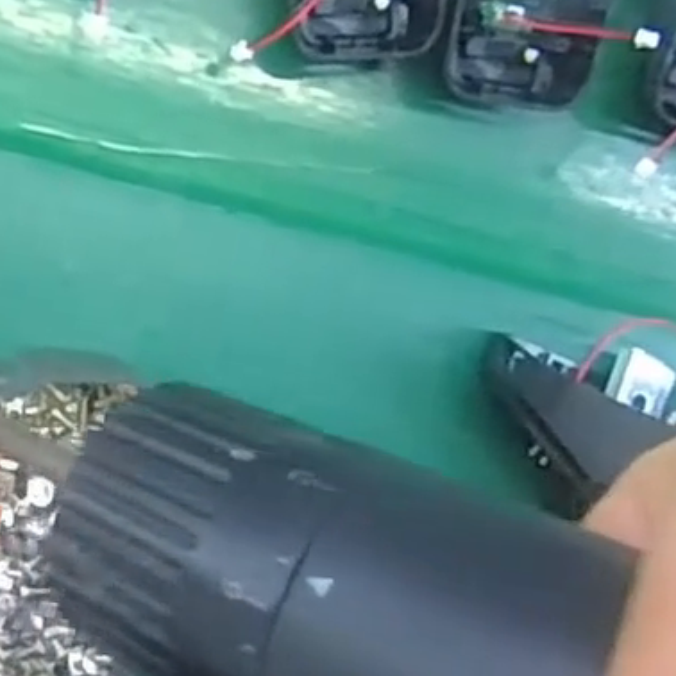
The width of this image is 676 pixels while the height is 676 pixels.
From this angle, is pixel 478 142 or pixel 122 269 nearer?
pixel 122 269

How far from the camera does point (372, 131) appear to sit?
0.33 meters

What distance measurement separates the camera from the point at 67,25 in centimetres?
29.8

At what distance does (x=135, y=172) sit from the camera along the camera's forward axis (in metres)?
0.31

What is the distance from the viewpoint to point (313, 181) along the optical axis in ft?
1.06

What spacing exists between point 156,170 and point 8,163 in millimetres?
43

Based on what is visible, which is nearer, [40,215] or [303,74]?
[40,215]

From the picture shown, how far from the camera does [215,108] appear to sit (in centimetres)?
31.4

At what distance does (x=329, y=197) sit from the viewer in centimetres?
32.7

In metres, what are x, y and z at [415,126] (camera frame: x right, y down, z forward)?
(0.022, -0.063, 0.333)

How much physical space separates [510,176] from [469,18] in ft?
0.16

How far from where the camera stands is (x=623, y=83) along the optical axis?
1.136ft

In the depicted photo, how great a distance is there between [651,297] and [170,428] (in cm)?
26.5

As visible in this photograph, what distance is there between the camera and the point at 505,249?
346mm

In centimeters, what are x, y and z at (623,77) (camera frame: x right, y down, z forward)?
(8.2, -7.8, 34.5)

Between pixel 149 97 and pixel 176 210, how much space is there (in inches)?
1.30

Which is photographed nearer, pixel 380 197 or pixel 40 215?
pixel 40 215

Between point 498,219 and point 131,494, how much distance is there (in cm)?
24.3

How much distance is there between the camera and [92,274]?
30.2 cm

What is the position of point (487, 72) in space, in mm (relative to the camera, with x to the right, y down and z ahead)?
(41, -77, 329)

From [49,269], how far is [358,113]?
102 millimetres
